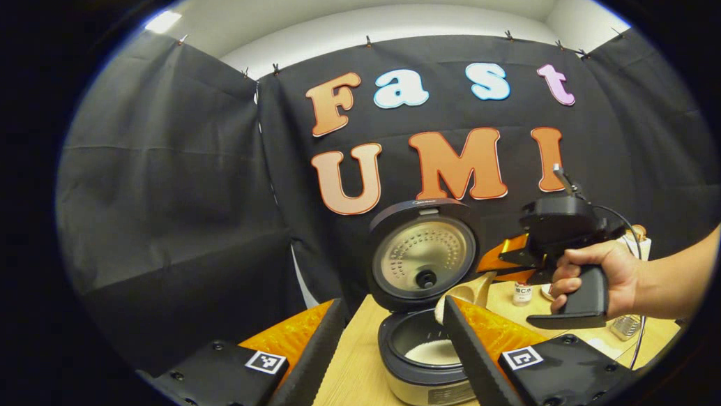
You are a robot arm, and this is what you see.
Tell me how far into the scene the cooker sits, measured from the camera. 22.6 cm
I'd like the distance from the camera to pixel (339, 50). 85.6 cm
